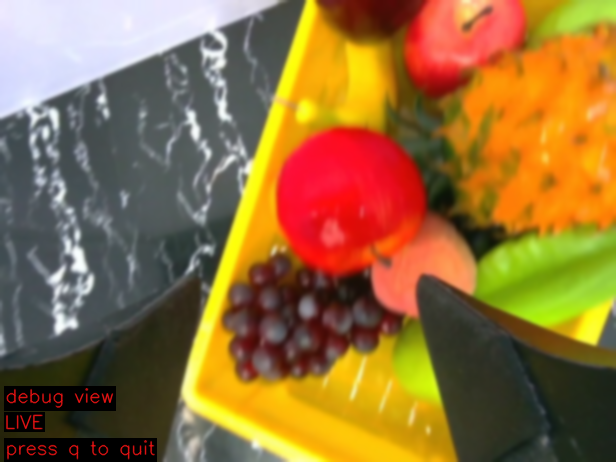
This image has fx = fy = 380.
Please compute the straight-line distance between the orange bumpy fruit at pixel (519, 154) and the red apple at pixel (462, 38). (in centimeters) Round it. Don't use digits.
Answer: eleven centimetres
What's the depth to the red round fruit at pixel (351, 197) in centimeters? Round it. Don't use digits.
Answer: eighteen centimetres
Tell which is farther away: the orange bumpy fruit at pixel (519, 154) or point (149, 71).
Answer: point (149, 71)
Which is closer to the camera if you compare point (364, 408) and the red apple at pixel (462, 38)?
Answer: the red apple at pixel (462, 38)
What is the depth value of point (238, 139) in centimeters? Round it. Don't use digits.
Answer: thirty-five centimetres
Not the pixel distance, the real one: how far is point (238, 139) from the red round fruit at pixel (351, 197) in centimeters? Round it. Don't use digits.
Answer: twenty-one centimetres
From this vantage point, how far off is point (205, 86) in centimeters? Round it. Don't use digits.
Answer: thirty-six centimetres
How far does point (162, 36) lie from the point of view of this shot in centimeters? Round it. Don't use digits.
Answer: thirty-six centimetres
